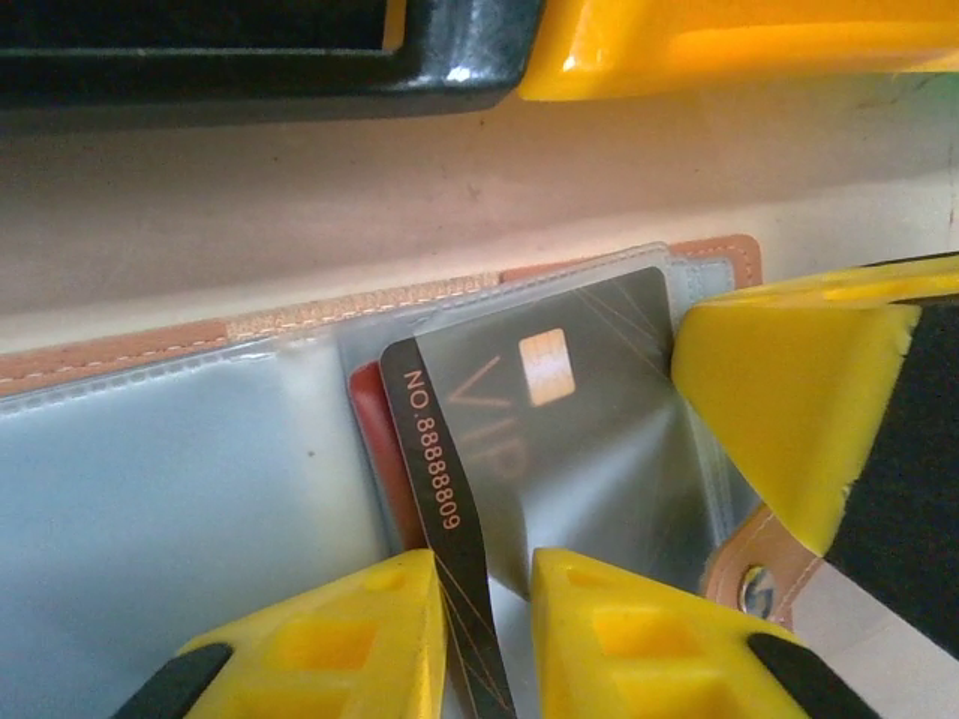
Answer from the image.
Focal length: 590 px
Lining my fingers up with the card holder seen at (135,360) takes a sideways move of 47 millimetres left.
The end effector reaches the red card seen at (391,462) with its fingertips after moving 15 millimetres left, 19 millimetres up and 4 millimetres forward.
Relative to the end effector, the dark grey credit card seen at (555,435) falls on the right.
